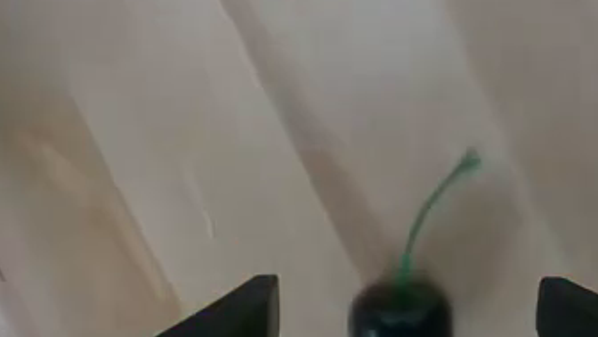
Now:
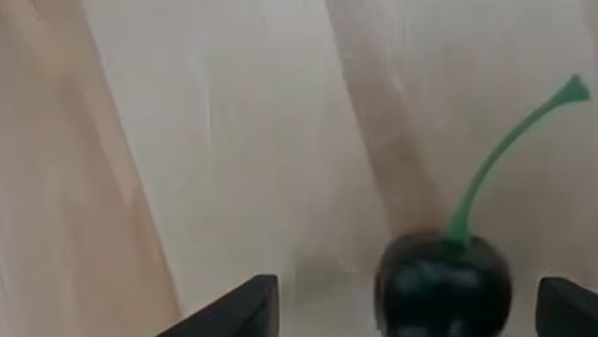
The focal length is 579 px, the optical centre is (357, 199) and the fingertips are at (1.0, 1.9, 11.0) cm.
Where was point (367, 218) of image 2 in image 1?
[340, 273]
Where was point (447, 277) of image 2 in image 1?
[400, 315]
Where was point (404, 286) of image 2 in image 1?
[371, 324]
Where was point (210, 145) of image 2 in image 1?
[212, 238]
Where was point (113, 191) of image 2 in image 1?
[146, 289]
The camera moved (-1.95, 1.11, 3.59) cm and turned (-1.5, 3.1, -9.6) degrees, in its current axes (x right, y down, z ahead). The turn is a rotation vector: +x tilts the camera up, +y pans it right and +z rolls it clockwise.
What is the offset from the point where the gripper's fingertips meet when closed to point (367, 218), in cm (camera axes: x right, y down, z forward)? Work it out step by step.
Match in image 1: (340, 273)
Lens distortion: small
Without the rotation = (340, 273) rotated by (1.5, -3.1, 9.6) degrees = (298, 251)
Shift in x = 298 − 367 = -69 px
Pixels from centre = 298 − 357 = -59 px
Depth = (focal length × move right − pixels from centre × move ahead) / shift = (579 × (-1.95) − (-59) × 3.59) / (-69) = (-1129.05 − (-211.81)) / (-69) = -917.24 / (-69) = 13.3 cm
Right of the camera = (x − centre x) × depth / focal length = (367 − 357) × 13.3 / 579 = 0.2 cm
Down from the camera = (y − centre y) × depth / focal length = (218 − 199) × 13.3 / 579 = 0.4 cm
Offset = (right, down, depth) − fingertips = (0.2, 0.4, 13.3) − (1.0, 1.9, 11.0) = (-0.8, -1.5, 2.3) cm
Between the fingers? no
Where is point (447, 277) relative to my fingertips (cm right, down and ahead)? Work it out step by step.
Match in image 1: (400, 315)
Lens distortion: small
Without the rotation = (400, 315) rotated by (1.5, -3.1, 9.6) degrees = (350, 302)
Shift in x = 350 − 447 = -97 px
Pixels from centre = 350 − 357 = -7 px
Depth = (focal length × move right − pixels from centre × move ahead) / shift = (579 × (-1.95) − (-7) × 3.59) / (-97) = (-1129.05 − (-25.13)) / (-97) = -1103.92 / (-97) = 11.4 cm
Right of the camera = (x − centre x) × depth / focal length = (447 − 357) × 11.4 / 579 = 1.8 cm
Down from the camera = (y − centre y) × depth / focal length = (277 − 199) × 11.4 / 579 = 1.5 cm
Offset = (right, down, depth) − fingertips = (1.8, 1.5, 11.4) − (1.0, 1.9, 11.0) = (0.8, -0.4, 0.4) cm
Between the fingers? yes
